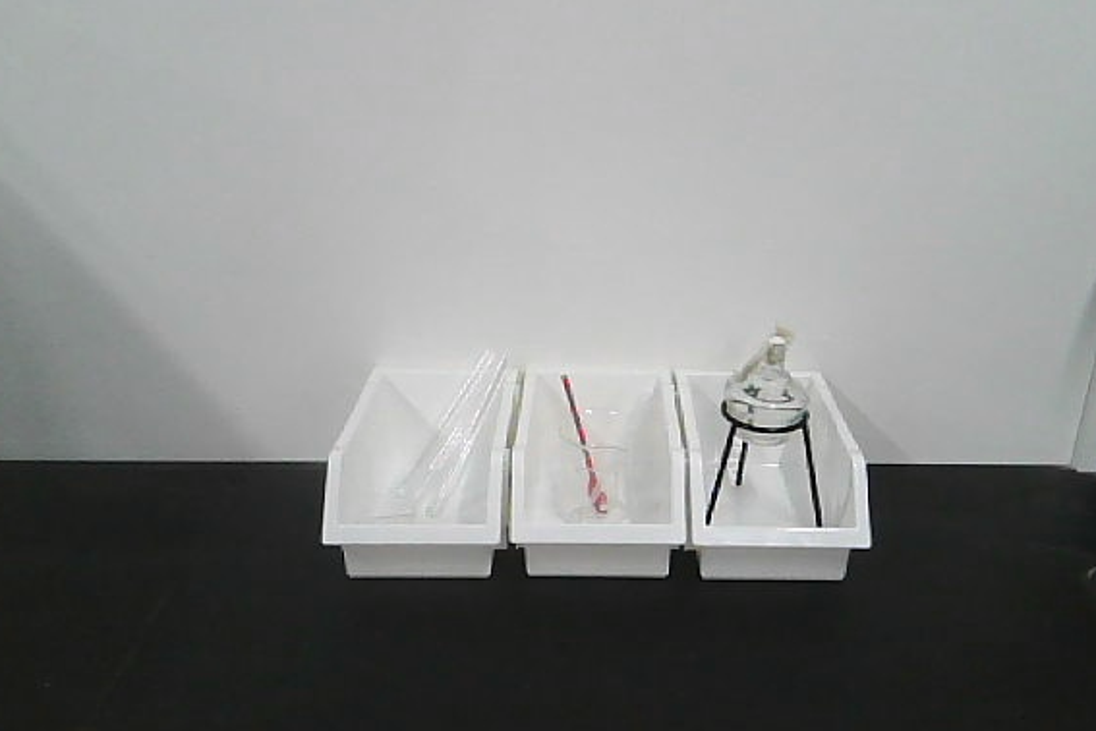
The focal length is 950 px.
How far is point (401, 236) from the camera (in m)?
0.950
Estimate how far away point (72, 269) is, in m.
0.968
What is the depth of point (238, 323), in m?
0.994
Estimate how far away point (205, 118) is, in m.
0.916
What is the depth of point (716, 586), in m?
0.859
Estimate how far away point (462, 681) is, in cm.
75.0
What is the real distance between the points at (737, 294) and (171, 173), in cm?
57.7
